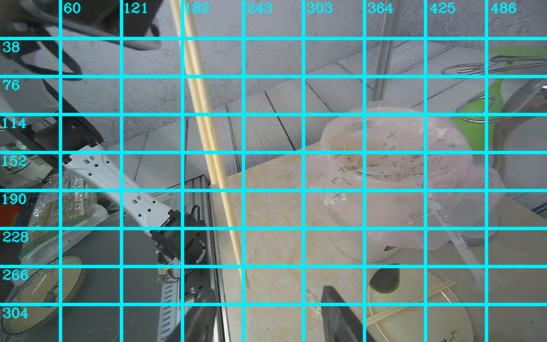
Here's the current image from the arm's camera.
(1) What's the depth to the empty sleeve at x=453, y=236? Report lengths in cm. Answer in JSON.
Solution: {"answer_cm": 19.0}
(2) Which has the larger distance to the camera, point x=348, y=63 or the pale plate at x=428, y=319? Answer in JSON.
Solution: {"answer": "point x=348, y=63"}
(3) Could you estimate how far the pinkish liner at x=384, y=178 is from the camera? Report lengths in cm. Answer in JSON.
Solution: {"answer_cm": 25.2}
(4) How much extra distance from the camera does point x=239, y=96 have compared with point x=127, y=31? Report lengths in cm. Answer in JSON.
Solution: {"answer_cm": 46.6}
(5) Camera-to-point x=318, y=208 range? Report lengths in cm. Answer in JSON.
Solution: {"answer_cm": 32.0}
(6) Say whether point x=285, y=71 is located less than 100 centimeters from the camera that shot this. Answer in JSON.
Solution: {"answer": true}
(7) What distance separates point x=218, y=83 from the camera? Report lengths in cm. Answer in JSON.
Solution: {"answer_cm": 54.0}
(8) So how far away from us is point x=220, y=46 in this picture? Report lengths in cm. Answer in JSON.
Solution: {"answer_cm": 48.7}
